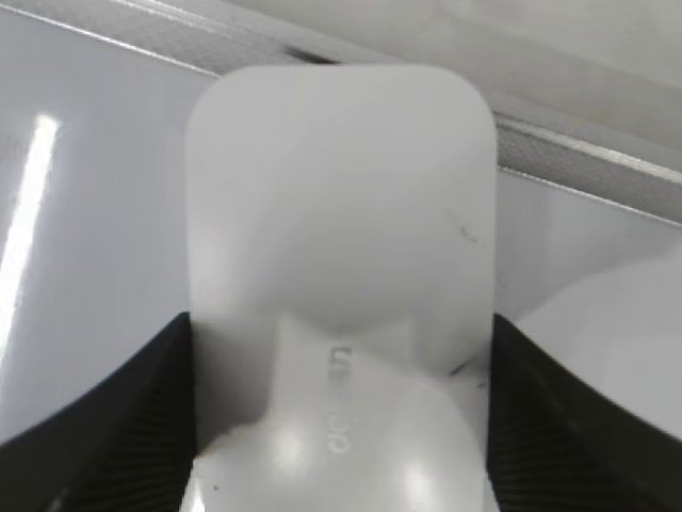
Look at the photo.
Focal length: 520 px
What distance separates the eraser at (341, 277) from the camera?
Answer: 102 mm
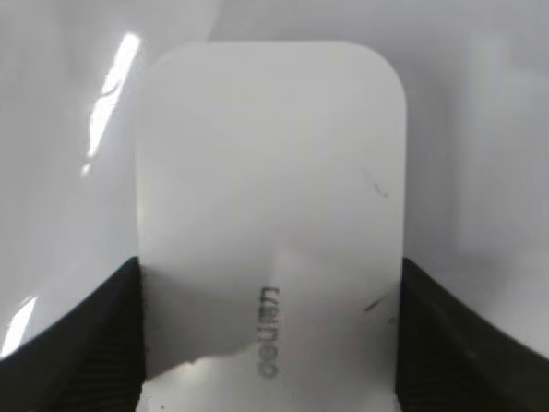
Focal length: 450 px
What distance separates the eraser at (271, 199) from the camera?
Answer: 102 mm
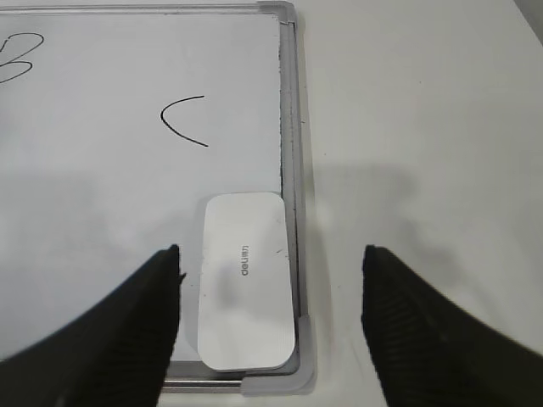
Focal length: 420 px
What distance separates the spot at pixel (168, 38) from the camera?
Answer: 493 mm
